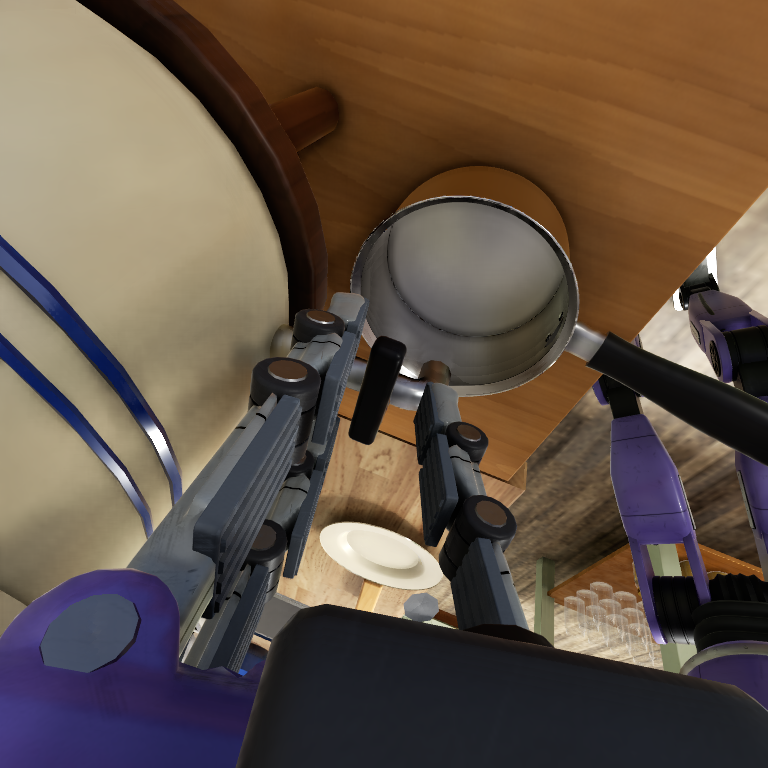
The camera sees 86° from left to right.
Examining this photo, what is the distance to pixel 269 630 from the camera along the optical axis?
136.6 centimetres

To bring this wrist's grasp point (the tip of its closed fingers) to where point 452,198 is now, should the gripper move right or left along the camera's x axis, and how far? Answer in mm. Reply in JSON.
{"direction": "right", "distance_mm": 35}

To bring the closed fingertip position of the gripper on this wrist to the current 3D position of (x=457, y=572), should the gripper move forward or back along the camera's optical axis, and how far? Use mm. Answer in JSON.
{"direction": "back", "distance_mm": 48}

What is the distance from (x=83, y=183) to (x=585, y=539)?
2.333 metres

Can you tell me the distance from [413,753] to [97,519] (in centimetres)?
12.9

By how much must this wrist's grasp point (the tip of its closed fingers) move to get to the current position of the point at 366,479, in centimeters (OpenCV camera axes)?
(-2.2, 11.2, 38.9)

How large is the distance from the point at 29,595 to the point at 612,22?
31.9 cm

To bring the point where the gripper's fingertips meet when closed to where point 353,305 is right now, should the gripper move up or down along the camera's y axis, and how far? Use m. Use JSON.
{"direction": "up", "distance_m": 0.039}

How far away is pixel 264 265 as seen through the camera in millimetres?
172

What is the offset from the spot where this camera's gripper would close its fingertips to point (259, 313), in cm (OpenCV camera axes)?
(-5.2, -4.3, 2.1)

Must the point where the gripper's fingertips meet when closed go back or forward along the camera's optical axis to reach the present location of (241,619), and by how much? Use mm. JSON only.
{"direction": "back", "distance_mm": 57}

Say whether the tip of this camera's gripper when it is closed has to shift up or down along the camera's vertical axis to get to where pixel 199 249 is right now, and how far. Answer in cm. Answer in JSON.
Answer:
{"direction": "up", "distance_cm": 5.9}

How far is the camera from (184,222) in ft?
0.448

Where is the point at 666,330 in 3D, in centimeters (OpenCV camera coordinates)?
(83.5, -15.8, 122.0)

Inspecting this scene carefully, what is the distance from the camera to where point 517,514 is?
2050 mm

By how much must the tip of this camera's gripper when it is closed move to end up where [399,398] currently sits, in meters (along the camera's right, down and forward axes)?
(0.008, -0.006, 0.038)

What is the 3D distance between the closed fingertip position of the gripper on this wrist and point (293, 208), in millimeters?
105

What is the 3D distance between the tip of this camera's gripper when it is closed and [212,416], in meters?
0.066

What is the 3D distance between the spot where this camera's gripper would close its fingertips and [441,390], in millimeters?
26

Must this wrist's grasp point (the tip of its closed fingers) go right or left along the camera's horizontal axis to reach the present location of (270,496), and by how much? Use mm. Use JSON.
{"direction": "left", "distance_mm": 21}
